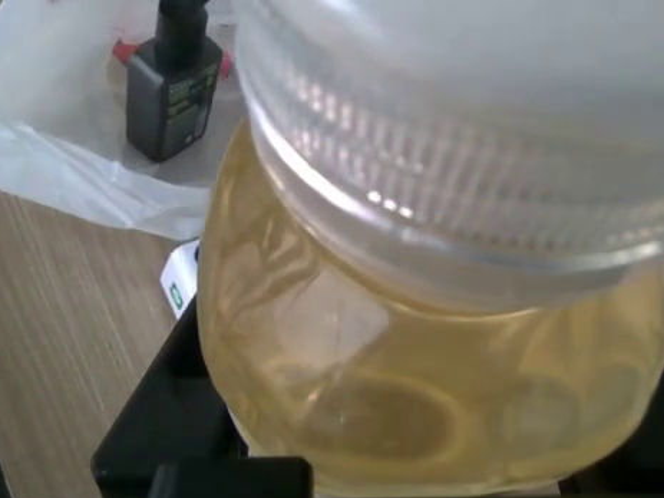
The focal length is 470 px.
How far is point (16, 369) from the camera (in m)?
0.29
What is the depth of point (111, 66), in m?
0.39
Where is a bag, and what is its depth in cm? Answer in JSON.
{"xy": [35, 71], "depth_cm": 32.8}
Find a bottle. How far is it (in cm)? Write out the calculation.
Position in the image: (172, 66)
Opposite edges: (128, 78), (216, 83)
Size in pixels = √((216 − 128)² + (83 − 78)²) = 88 px
Real size ≈ 6.3 cm
Depth = focal length × real size ÷ size in pixels = 470 × 6.3 ÷ 88 = 33.6 cm
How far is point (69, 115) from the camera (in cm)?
36.6
